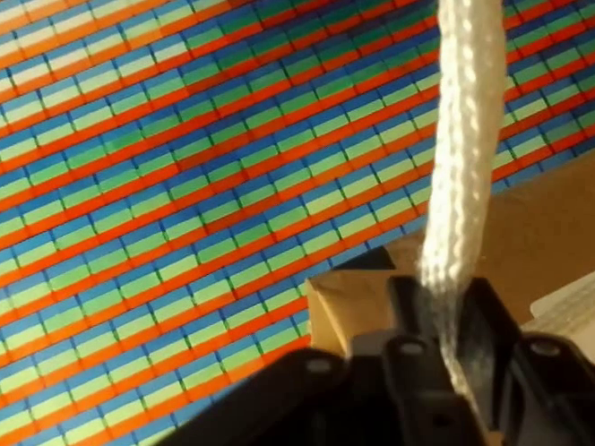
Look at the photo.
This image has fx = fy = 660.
Query: What's the depth to the spot at pixel [266, 322]?
A. 716 millimeters
B. 398 millimeters
Result: A
Query: Can you see whether the spot at pixel [332, 296] or the spot at pixel [233, 438] is farther from the camera?
A. the spot at pixel [233, 438]
B. the spot at pixel [332, 296]
Result: B
Query: Tell me the distance from the viewpoint to the spot at pixel [59, 97].
A. 1461 millimeters
B. 425 millimeters
C. 788 millimeters
Result: C
Query: Tell me by how much the spot at pixel [173, 166] is farther from the camera than the spot at pixel [410, 400].
A. 275 millimeters
B. 660 millimeters
C. 1023 millimeters
D. 426 millimeters
Result: B
Query: camera to the spot at pixel [530, 211] distance pls
A. 288 millimeters
B. 72 millimeters
C. 144 millimeters
D. 578 millimeters
Result: A
Query: What is the Euclidean distance between the spot at pixel [410, 400] and the spot at pixel [233, 438]?
A. 50 millimeters
B. 16 millimeters
C. 28 millimeters
D. 9 millimeters
Result: C
